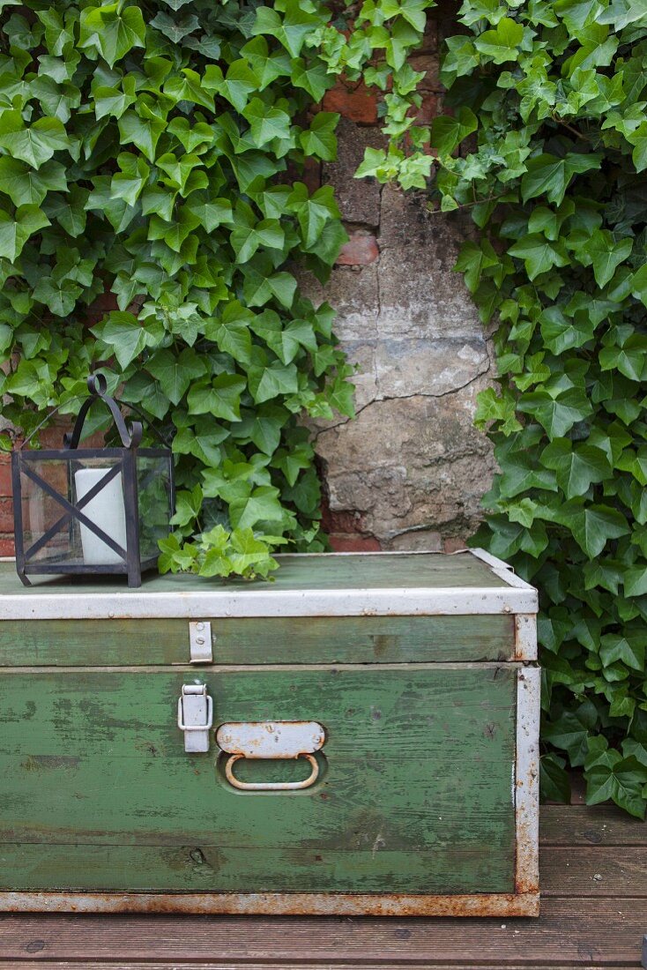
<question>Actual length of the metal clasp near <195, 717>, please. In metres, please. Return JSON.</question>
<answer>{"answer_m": 0.081}</answer>
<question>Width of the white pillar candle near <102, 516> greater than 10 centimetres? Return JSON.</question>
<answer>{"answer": false}</answer>
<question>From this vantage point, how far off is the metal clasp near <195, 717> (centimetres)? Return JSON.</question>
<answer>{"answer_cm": 128.0}</answer>
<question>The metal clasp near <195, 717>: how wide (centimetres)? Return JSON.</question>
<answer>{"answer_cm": 4.1}</answer>
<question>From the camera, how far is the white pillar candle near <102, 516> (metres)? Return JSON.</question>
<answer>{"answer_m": 1.386}</answer>
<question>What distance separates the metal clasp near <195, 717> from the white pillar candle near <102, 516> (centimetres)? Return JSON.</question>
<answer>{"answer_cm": 28.8}</answer>
